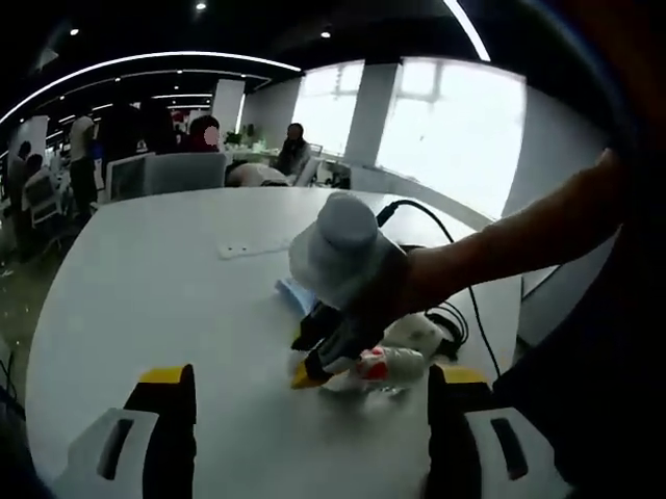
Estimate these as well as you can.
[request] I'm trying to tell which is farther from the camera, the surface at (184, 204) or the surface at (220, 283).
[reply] The surface at (184, 204)
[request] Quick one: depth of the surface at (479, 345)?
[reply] 31.9 cm
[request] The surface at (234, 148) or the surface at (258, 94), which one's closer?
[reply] The surface at (234, 148)
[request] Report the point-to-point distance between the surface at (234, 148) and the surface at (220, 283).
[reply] 327.6 cm
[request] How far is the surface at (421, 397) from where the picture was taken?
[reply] 23.4 cm
